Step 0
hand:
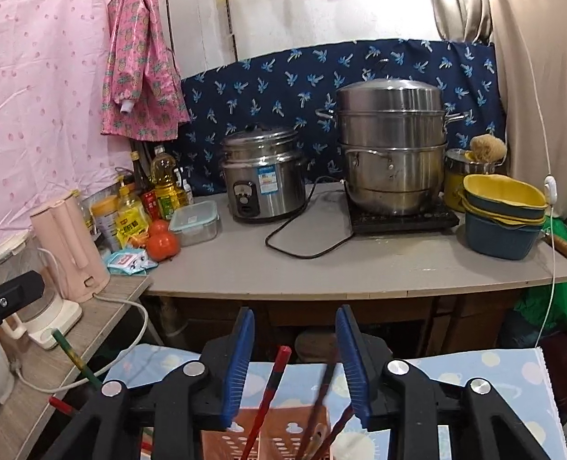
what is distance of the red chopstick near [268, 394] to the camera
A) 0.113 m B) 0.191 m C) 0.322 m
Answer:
B) 0.191 m
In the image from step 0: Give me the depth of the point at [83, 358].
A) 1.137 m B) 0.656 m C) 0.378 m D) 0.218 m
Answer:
C) 0.378 m
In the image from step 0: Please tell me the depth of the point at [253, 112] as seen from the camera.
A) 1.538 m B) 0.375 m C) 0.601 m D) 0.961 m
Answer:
D) 0.961 m
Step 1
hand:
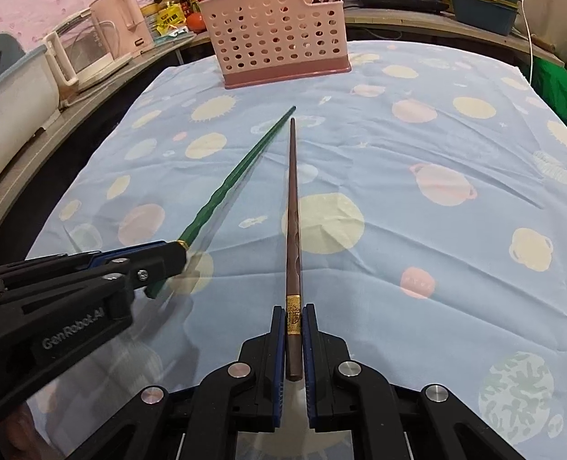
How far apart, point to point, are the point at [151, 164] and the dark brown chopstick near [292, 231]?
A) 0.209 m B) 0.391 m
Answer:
A) 0.209 m
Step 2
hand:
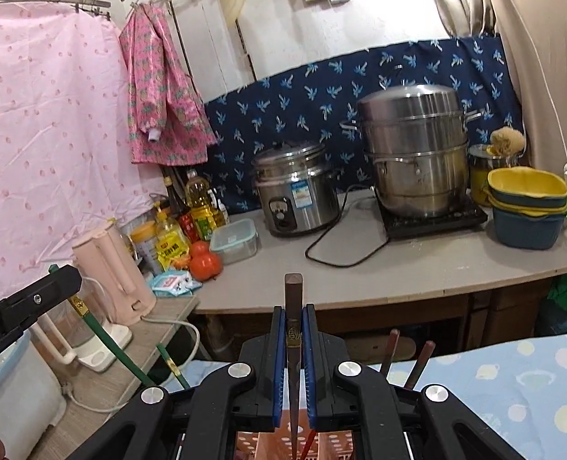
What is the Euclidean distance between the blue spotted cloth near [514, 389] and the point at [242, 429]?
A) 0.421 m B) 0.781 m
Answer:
A) 0.421 m
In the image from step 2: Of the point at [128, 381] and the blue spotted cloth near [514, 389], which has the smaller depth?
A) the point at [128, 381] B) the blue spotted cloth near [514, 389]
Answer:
B) the blue spotted cloth near [514, 389]
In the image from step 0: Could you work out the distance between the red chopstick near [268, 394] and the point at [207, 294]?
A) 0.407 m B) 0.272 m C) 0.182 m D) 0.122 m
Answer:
A) 0.407 m
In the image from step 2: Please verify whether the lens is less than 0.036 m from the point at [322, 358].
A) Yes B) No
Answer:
B) No
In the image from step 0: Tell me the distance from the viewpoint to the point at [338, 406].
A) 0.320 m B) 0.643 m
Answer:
A) 0.320 m
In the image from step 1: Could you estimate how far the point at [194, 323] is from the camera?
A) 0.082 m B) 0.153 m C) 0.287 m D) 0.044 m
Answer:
B) 0.153 m
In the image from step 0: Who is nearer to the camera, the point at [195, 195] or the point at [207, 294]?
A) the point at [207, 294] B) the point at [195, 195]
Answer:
A) the point at [207, 294]
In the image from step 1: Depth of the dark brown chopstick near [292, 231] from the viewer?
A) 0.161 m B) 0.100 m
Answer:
A) 0.161 m
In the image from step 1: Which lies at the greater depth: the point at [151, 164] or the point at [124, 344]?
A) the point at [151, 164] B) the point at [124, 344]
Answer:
A) the point at [151, 164]
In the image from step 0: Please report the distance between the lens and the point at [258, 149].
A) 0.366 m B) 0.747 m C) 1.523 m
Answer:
B) 0.747 m
